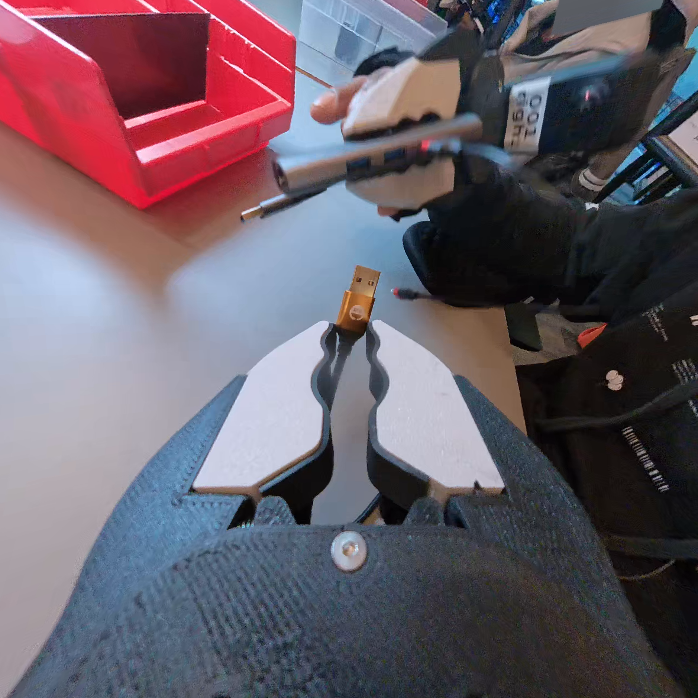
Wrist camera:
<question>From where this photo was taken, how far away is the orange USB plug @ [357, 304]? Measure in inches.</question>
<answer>About 5.4 in</answer>
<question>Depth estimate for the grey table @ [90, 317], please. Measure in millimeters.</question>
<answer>About 197 mm</answer>
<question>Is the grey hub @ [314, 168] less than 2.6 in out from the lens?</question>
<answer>Nope</answer>
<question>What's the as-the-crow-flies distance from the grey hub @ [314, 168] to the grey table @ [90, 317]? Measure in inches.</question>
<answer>About 6.9 in</answer>
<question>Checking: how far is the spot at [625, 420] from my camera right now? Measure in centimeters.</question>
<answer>About 25.0 cm</answer>
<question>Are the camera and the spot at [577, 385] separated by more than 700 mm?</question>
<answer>Nope</answer>
